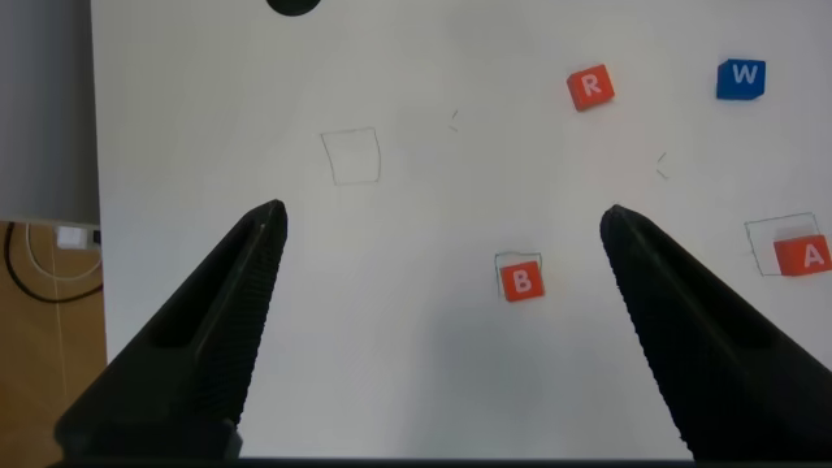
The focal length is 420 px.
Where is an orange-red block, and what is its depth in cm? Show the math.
Location: (801, 252)
Endpoints: (800, 238), (806, 273)
Size in the image = √((806 − 800)² + (273 − 238)²) = 36 px
Real size ≈ 2.8 cm
Distance from the camera = focal length × real size / size in the image = 420 × 2.8 / 36 = 32.7 cm
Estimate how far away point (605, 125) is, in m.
0.365
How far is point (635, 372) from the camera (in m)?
0.352
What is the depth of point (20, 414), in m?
1.120
